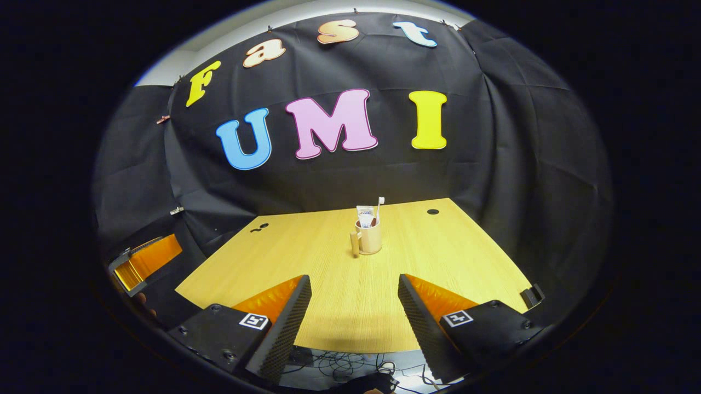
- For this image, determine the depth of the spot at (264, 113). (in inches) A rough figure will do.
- It's roughly 25 inches from the lens.
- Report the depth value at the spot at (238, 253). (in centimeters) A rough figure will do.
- Approximately 58 centimeters.
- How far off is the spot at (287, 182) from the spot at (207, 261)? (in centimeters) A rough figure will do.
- That's roughly 59 centimeters.
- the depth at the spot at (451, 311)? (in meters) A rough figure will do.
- The camera is 0.07 meters from the spot at (451, 311).
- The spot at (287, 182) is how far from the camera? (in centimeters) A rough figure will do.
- It's 84 centimeters away.
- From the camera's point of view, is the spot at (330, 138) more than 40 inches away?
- no
